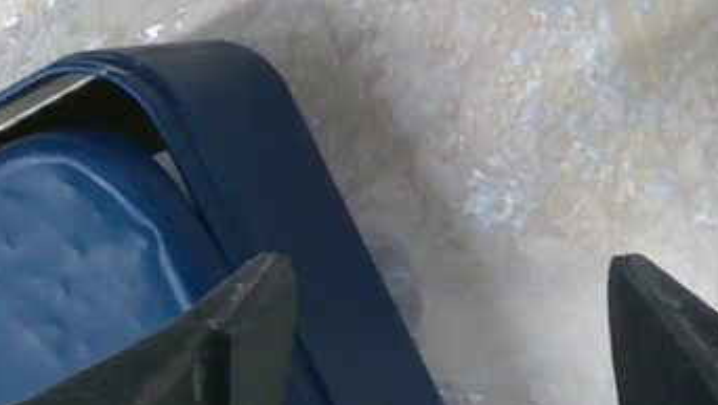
Query: Tell me the distance from the viewpoint to the spot at pixel x=538, y=271. Roughly is fine.
Result: approximately 22 cm
Query: Guess how far the spot at pixel x=324, y=338 is from the lens. Roughly is fine.
Result: approximately 19 cm
Query: Is the separation between the spot at pixel x=198, y=284 and the camera under 10 cm? Write 1 for yes and 0 for no.
Result: 0
